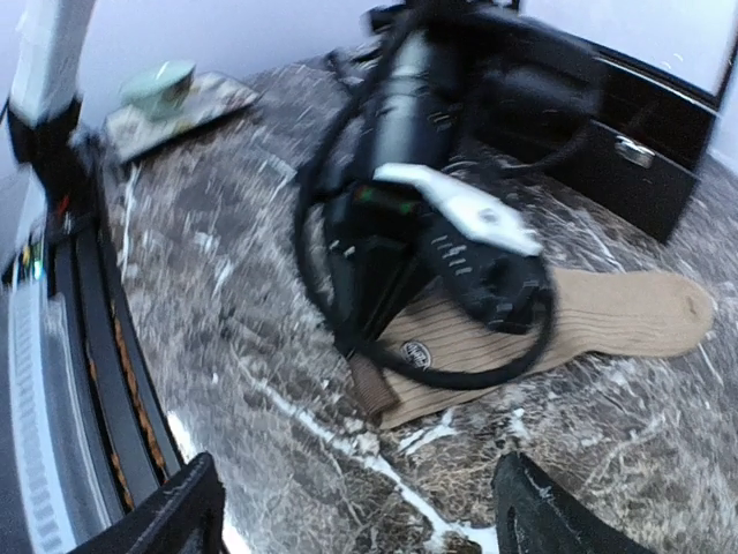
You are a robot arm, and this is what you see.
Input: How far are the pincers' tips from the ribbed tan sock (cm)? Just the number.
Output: 27
